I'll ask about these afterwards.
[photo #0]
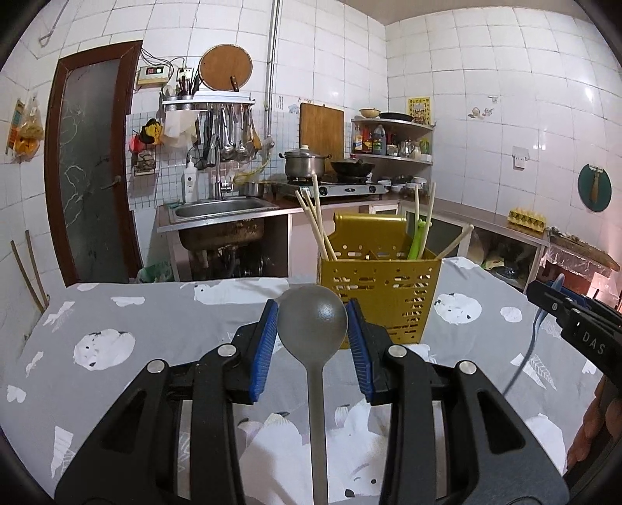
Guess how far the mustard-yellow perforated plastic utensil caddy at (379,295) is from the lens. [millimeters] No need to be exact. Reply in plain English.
That's 275 millimetres.

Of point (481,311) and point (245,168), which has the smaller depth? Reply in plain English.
That's point (481,311).

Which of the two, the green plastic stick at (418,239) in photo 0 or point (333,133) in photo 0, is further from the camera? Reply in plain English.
Point (333,133) in photo 0 is farther.

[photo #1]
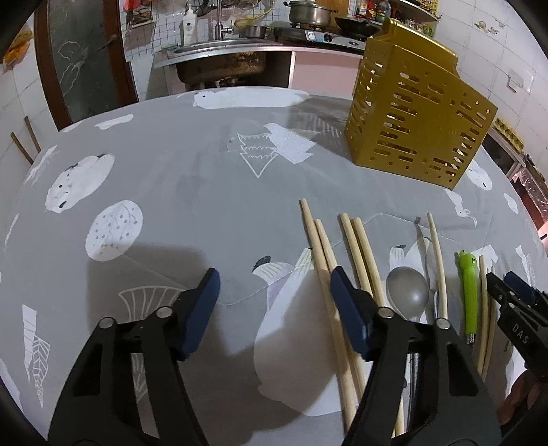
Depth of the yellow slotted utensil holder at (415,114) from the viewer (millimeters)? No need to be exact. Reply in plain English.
Depth: 144 millimetres.

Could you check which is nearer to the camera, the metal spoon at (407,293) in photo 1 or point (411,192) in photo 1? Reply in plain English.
The metal spoon at (407,293) in photo 1, it seems.

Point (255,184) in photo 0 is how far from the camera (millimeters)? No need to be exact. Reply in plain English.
1459 millimetres, roughly.

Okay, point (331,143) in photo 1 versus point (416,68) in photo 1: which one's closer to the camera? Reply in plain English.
Point (416,68) in photo 1 sits closer.

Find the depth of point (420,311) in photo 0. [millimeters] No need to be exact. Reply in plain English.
It's about 290 millimetres away.

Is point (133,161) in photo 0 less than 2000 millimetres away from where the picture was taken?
yes

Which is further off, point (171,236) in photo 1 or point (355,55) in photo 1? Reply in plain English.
It would be point (355,55) in photo 1.

